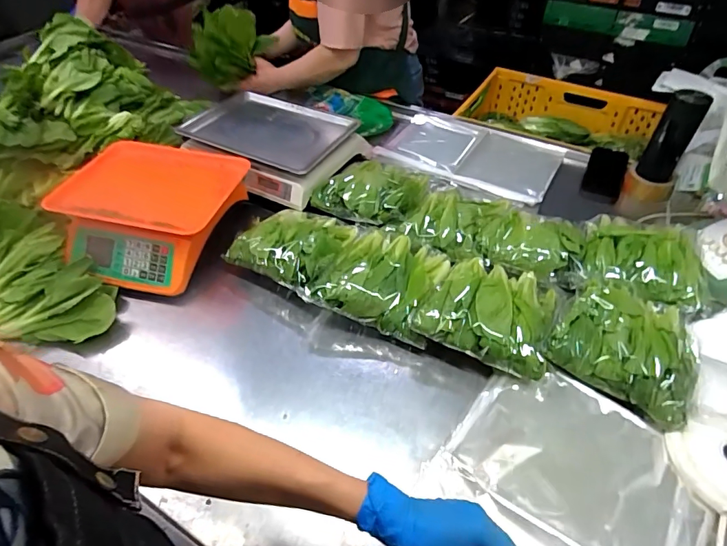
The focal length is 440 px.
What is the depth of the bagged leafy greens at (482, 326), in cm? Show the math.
Endpoints: (410, 315), (545, 371)
Actual size ~ 22.7 cm
Size in the image = sqrt((545 - 410)**2 + (371 - 315)**2) = 146 px
Distance from the camera = focal length * actual size / size in the image = 440 * 22.7 / 146 = 68.4 cm
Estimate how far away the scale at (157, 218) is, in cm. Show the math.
Endpoints: (42, 199), (246, 199)
Actual size ~ 38.5 cm
Size in the image = 246 - 42 = 204 px
Distance from the camera = focal length * actual size / size in the image = 440 * 38.5 / 204 = 83.0 cm
